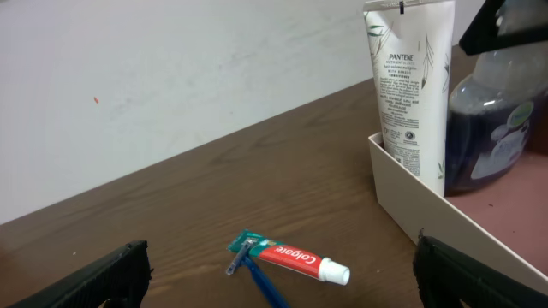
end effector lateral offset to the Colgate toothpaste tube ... 0.7 cm left
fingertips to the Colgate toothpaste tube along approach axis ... 14.8 cm
